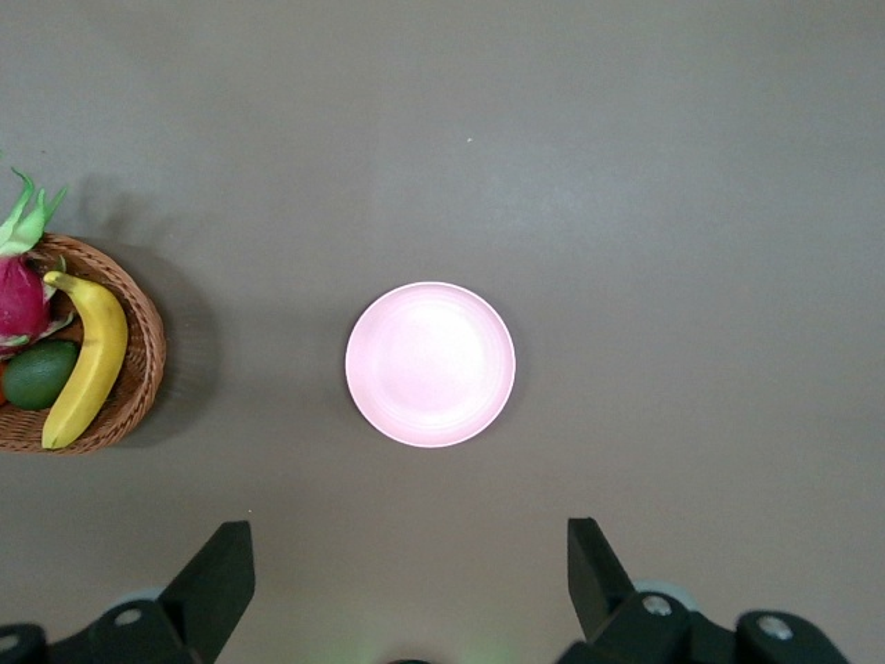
Do you think the pink plate @ (432, 358) is narrow enough for the gripper fingers if they open to 100 mm? (yes/no)

no

is the pink plate @ (432, 358) left or right of the wicker basket @ (133, 393) in this picture?

right

To end up at the banana, should the pink plate @ (432, 358) be nudged left or right?

left

